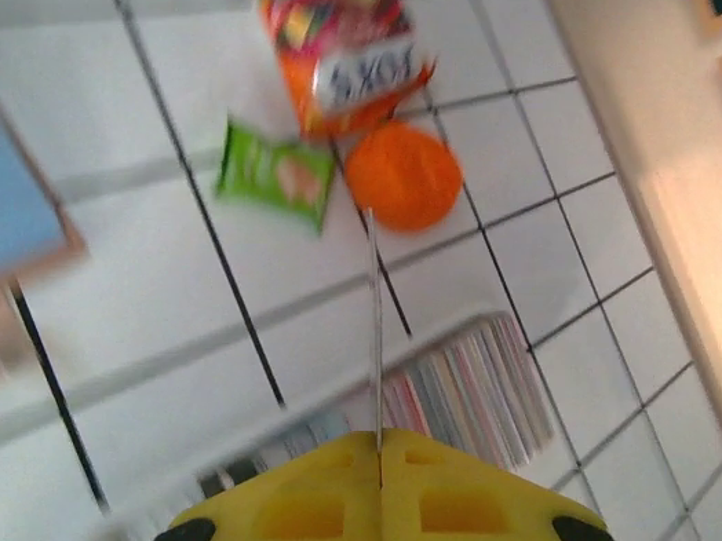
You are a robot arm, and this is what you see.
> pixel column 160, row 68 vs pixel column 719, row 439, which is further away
Pixel column 719, row 439
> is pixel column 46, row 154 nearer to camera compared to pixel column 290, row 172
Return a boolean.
True
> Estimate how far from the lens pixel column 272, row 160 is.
~0.320 m
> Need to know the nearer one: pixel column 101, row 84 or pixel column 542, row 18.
Pixel column 101, row 84
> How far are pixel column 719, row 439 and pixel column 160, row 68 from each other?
~0.580 m
